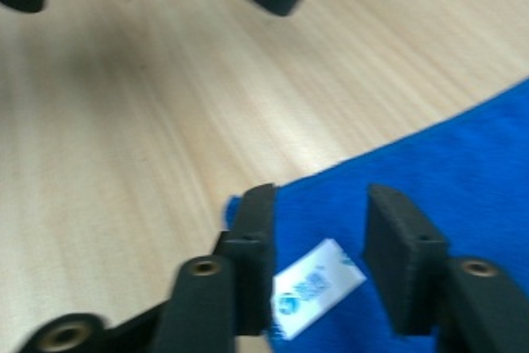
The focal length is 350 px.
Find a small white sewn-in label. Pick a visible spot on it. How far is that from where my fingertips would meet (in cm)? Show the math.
Where the fingertips would meet: at (319, 209), depth ≈ 11.2 cm
Small white sewn-in label: at (317, 285), depth ≈ 13.2 cm
Forward = object depth - fingertip depth = 13.2 - 11.2 = 2.0 cm
Right of the fingertips ≈ 0.1 cm
Down from the fingertips ≈ 3.0 cm
Straight-line distance = sqrt(forward^2 + right^2 + down^2) = sqrt(2.0^2 + 0.1^2 + 3.0^2) = 3.6 cm
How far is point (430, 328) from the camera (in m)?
0.076
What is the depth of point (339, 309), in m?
0.127
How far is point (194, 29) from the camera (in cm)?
21.2
